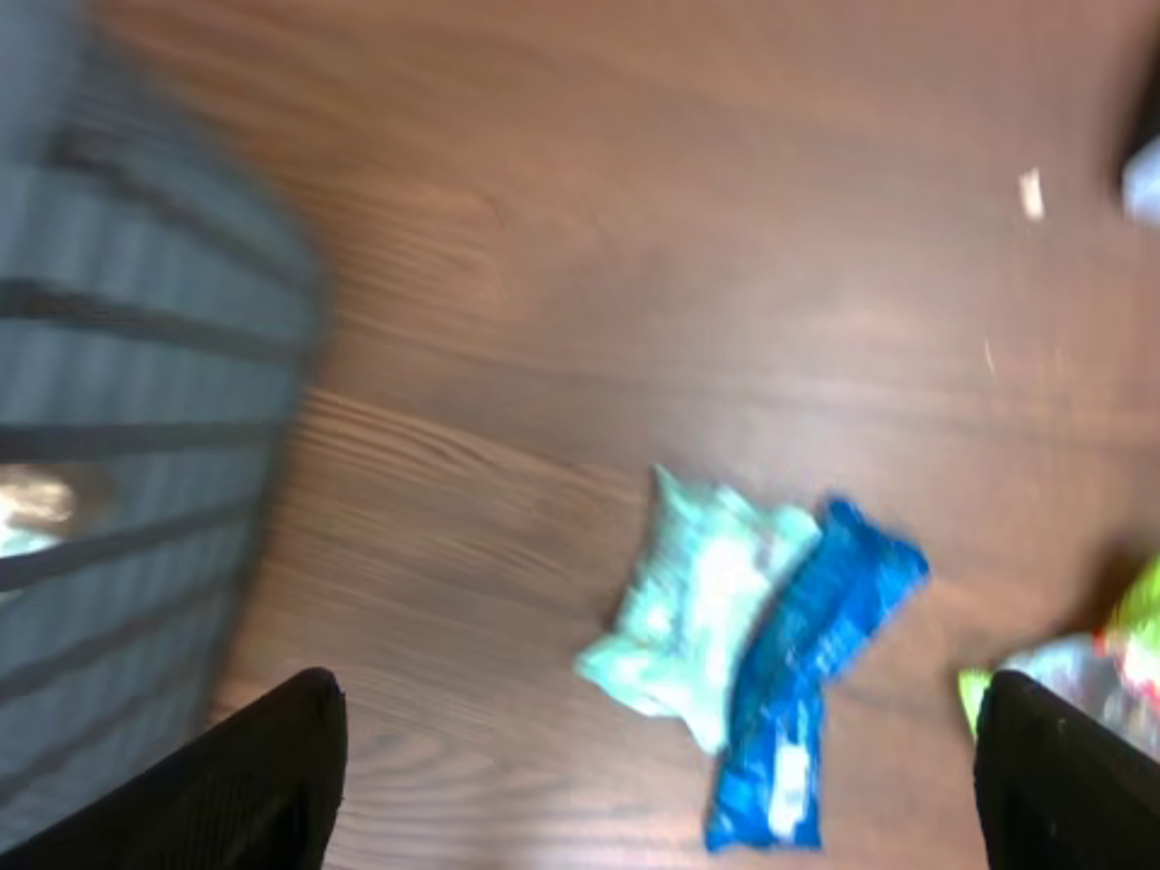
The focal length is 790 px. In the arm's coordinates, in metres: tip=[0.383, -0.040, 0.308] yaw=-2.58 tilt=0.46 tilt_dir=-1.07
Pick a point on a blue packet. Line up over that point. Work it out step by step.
Blue packet: pixel (866, 569)
Where the gripper would land: (631, 503)
Error right in the image ≈ 0.116 m
Error up in the image ≈ -0.029 m
Image right, in the arm's axes = (cos(yaw), sin(yaw)) = (cos(-2.58), sin(-2.58)) = (-0.846, -0.533)
Image up, in the arm's axes = (-sin(yaw), cos(yaw)) = (0.533, -0.846)
Move = error right × image right + error up × image up = 0.116 × (-0.846, -0.533) + (-0.029) × (0.533, -0.846) = (-0.114, -0.037) m
Goal = tip + move = (0.383, -0.040) + (-0.114, -0.037) = (0.269, -0.077) m
Distance to move = √((-0.114)² + (-0.037)²) = 0.120 m
Lined up before the move (within 0.02 m)? 0.120 ≥ 0.02, so no
